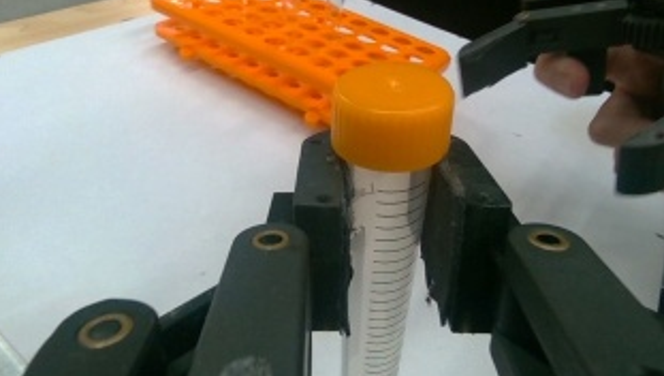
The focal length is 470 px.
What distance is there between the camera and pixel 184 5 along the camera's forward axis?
0.392m

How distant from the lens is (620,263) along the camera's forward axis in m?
0.301

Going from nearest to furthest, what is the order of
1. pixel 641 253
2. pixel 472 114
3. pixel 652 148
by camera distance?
pixel 652 148 < pixel 641 253 < pixel 472 114

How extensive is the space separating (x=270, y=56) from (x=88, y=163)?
148mm

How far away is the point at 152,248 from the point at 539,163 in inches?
11.56

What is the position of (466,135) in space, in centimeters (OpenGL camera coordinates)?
(11.2, 4.4, -38.5)

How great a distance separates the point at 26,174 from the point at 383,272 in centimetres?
27.2

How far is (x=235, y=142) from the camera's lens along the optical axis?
1.104 feet

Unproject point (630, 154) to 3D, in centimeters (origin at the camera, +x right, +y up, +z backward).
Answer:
(10.1, 1.1, -15.4)

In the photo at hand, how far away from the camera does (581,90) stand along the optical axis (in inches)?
9.01

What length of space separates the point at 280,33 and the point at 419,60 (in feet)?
0.381

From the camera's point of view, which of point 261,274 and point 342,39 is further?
point 342,39

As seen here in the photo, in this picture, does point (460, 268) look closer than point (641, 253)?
Yes

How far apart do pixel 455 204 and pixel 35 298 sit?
22.6cm

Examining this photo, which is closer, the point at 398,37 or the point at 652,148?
the point at 652,148

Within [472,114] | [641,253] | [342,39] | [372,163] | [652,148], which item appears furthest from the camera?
[472,114]

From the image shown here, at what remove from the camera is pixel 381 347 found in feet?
0.372

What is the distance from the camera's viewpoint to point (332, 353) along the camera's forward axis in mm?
228

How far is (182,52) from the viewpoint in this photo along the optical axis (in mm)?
392

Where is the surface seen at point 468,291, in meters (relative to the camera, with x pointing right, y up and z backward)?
(0.024, -0.018, -0.081)

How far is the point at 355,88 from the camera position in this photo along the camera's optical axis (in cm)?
9.0

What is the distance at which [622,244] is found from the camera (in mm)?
314

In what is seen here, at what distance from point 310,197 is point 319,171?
0.010 metres
